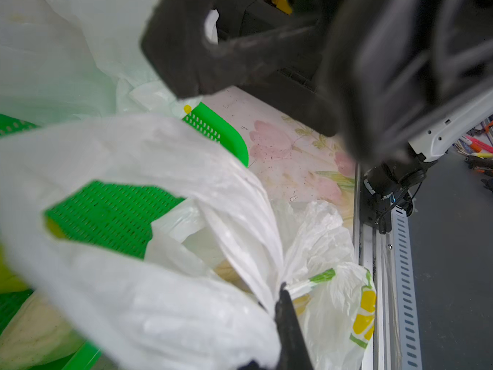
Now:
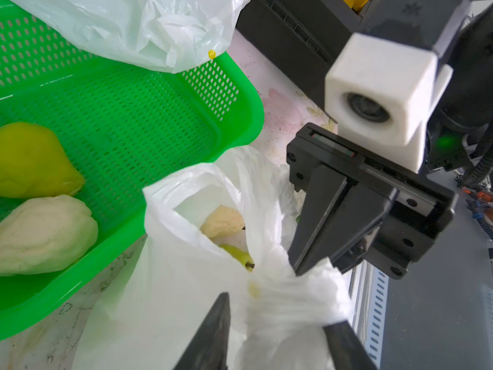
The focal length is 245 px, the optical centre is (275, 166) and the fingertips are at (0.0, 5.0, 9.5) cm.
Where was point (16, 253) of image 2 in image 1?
[27, 347]
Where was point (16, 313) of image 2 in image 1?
out of view
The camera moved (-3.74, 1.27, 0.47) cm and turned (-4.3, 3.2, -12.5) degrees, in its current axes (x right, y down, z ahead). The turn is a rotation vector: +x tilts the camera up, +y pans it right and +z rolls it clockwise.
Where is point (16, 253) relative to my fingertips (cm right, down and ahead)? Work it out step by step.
In image 1: (27, 347)
Lens distortion: small
With the camera's turn undone = (27, 347) rotated by (4.3, -3.2, 12.5) degrees = (-23, 271)
Parallax in x = -23 - 16 = -39 px
Pixels from centre = -23 - 275 = -298 px
Depth = (focal length · move right - pixels from centre · move ahead) / parallax = (245 · (-3.74) - (-298) · 0.47) / (-39) = (-916.3 - (-140.06)) / (-39) = -776.24 / (-39) = 19.9 cm
Right of the camera ≈ -21.0 cm
Down from the camera ≈ 6.6 cm
Offset = (right, down, depth) - fingertips = (-21.0, 6.6, 19.9) - (0.0, 5.0, 9.5) = (-21.0, 1.6, 10.4) cm
Is that point where the fingertips would close? no
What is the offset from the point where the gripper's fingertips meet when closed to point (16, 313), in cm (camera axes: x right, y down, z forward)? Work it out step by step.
In image 1: out of view, so can't triangulate
Depth ≈ 17.9 cm
Right of the camera ≈ -19.0 cm
Down from the camera ≈ 10.1 cm
Offset = (right, down, depth) - fingertips = (-19.0, 10.1, 17.9) - (0.0, 5.0, 9.5) = (-19.0, 5.1, 8.4) cm
Is that point where the fingertips would close? no
